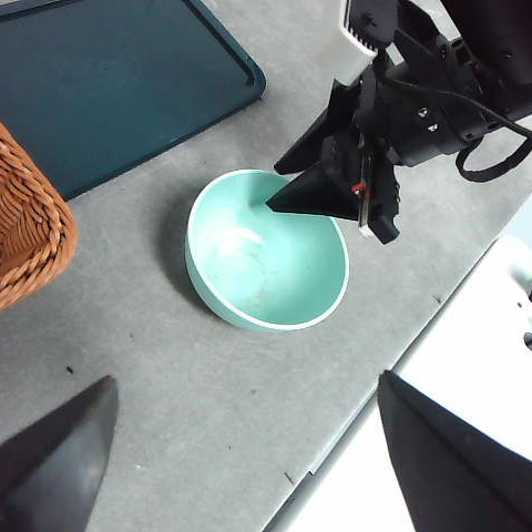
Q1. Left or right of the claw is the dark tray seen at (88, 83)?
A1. Left.

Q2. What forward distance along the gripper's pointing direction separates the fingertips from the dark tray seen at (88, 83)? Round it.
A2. 32 centimeters.

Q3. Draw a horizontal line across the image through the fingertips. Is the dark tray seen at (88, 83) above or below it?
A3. Above.

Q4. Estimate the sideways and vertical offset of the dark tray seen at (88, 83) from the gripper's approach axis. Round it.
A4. Left by 13 centimeters, up by 7 centimeters.

